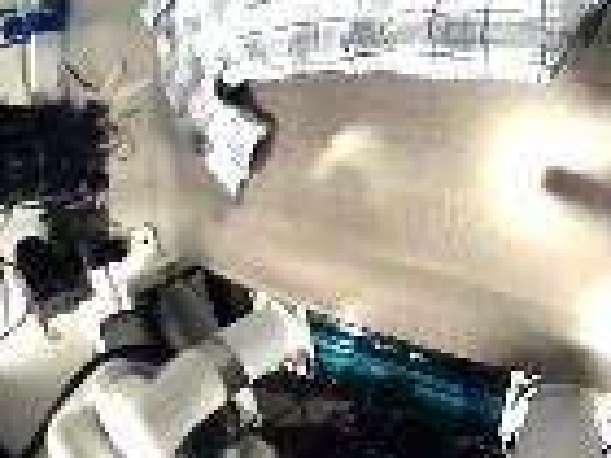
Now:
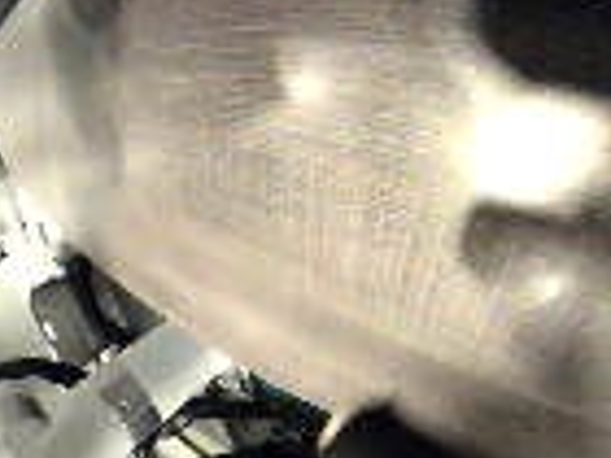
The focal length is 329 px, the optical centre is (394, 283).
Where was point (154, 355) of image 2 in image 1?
[245, 333]
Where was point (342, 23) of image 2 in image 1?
[373, 119]
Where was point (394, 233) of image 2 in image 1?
[402, 206]
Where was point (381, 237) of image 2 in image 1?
[397, 209]
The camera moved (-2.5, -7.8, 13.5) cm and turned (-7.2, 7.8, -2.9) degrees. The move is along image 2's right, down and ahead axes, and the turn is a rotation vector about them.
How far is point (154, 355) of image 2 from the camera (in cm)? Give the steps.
In image 1: (245, 333)
Lens distortion: too large to triangulate
Depth by eye: about 31.5 cm
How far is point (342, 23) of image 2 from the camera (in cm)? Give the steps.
In image 1: (373, 119)
Lens distortion: too large to triangulate
Depth by eye: about 8.7 cm
